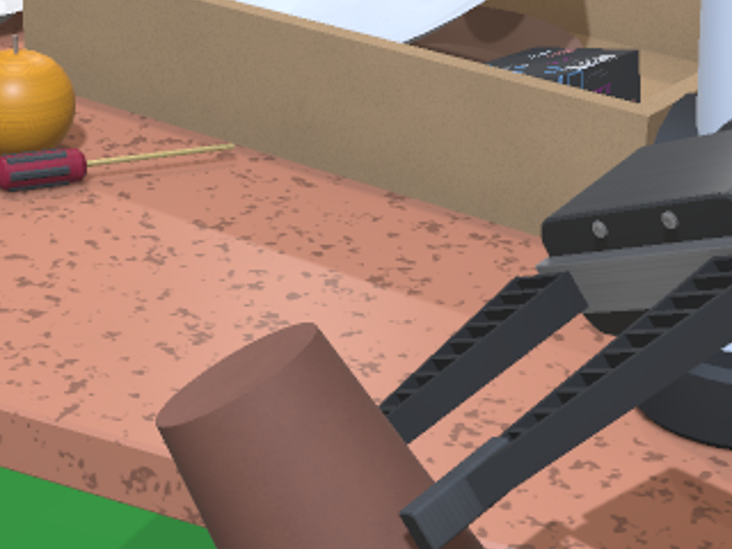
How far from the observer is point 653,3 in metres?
1.224

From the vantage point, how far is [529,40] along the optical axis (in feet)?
3.965

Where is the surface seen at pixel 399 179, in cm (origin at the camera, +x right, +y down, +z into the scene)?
(1.7, -4.8, 101.3)

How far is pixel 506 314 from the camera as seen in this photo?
0.596m

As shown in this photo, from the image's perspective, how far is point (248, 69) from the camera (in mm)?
1050

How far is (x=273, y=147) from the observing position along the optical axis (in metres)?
1.057

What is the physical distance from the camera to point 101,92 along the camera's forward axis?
1.120 meters

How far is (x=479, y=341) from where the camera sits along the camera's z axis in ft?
1.898

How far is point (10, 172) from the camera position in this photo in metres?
0.989

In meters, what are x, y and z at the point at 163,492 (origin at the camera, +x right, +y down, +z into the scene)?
(-0.079, 0.085, 0.777)

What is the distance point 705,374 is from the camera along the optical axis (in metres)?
0.775
